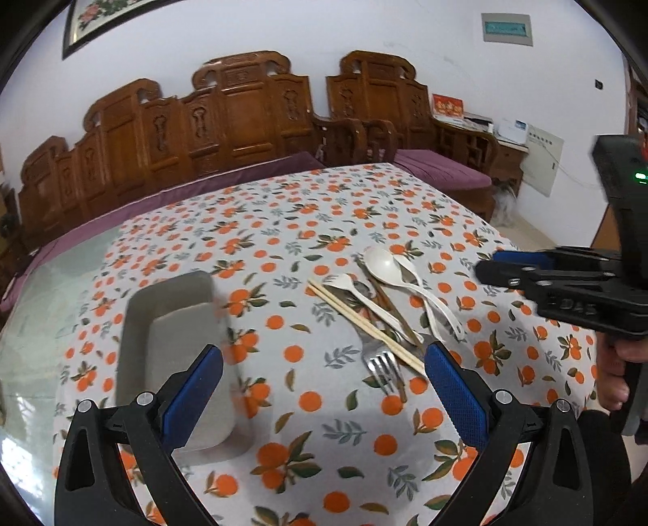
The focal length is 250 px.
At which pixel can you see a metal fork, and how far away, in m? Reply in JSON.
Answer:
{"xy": [380, 364], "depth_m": 0.233}

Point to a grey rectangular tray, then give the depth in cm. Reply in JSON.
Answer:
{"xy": [170, 323], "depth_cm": 27.9}

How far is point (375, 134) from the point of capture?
2.839 feet

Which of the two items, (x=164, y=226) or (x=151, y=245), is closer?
(x=151, y=245)

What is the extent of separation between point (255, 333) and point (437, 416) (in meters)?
0.215

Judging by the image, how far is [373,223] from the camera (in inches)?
17.63

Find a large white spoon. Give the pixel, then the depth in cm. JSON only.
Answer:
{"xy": [382, 263], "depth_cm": 33.3}

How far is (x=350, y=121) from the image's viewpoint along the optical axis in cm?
74.5

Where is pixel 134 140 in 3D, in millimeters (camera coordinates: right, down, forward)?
(-995, -710, 881)

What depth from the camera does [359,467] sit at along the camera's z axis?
16.3cm

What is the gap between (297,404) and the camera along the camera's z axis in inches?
8.31

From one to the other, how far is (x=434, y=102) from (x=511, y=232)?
1.044 metres

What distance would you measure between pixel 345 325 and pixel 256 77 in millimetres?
1334

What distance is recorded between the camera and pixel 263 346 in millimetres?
261

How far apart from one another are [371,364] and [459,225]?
36.6 centimetres

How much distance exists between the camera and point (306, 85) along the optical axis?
3.456ft

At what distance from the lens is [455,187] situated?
925mm

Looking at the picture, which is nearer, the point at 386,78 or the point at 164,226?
the point at 164,226

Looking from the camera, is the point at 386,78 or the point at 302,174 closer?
the point at 302,174

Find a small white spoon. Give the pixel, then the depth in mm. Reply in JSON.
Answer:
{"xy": [356, 293], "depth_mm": 294}

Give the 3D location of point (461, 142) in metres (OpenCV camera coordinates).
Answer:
(0.799, -0.773, 1.138)
